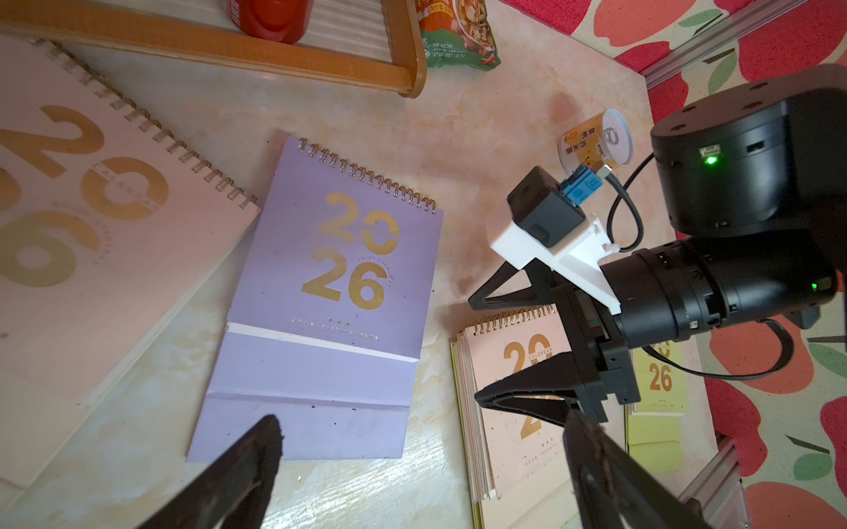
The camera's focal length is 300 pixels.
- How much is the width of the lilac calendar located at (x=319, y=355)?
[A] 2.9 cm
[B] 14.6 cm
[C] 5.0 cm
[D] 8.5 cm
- [B]
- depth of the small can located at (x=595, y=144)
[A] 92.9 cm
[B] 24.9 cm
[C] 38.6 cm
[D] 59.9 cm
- [C]
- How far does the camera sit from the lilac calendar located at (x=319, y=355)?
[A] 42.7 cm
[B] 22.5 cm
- [B]
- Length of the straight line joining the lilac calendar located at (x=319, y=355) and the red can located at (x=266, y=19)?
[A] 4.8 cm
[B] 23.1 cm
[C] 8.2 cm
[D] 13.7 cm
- [B]
